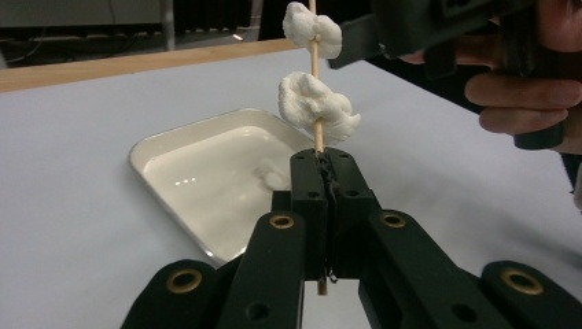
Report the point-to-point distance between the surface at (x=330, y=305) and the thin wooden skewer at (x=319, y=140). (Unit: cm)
Somewhere around 13.3 centimetres.

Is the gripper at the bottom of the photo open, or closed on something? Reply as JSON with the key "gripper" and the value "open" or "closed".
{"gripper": "closed"}

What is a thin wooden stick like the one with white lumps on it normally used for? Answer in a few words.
Skewering pieces of food

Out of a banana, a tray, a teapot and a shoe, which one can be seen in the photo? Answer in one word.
Tray

